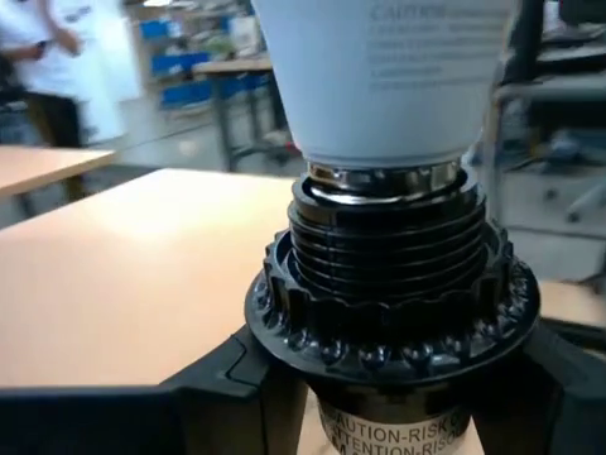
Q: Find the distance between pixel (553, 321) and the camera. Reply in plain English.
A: It's 424 millimeters away.
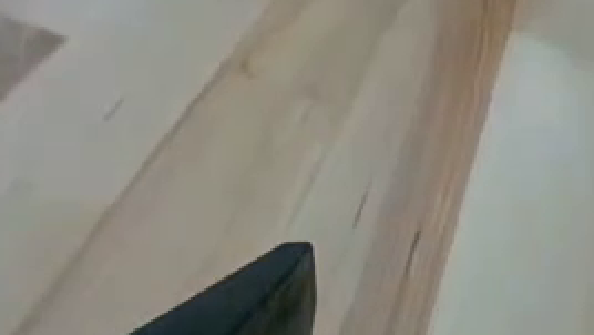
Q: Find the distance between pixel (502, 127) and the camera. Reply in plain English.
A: It's 257 millimeters away.
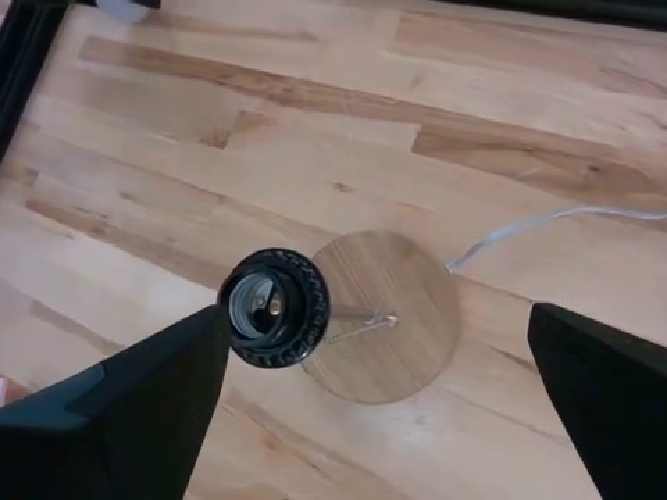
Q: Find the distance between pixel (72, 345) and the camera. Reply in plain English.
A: It's 517 millimeters away.
